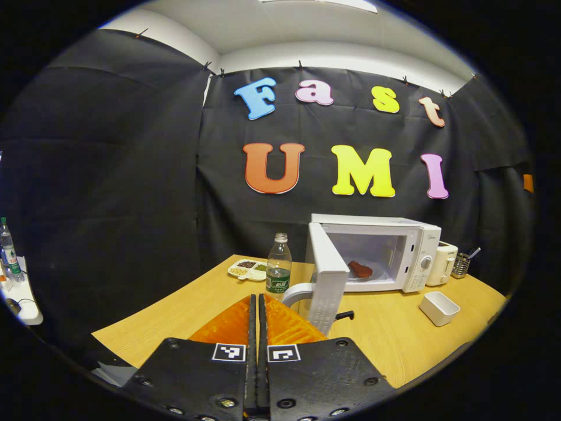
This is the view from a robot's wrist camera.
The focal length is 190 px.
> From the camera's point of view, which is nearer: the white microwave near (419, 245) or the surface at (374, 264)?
the white microwave near (419, 245)
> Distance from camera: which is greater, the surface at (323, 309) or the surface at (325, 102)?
the surface at (325, 102)
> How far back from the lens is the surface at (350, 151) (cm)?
91.8 centimetres
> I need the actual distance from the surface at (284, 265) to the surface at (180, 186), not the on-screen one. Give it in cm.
70.4 centimetres
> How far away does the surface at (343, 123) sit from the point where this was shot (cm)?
91.6 centimetres
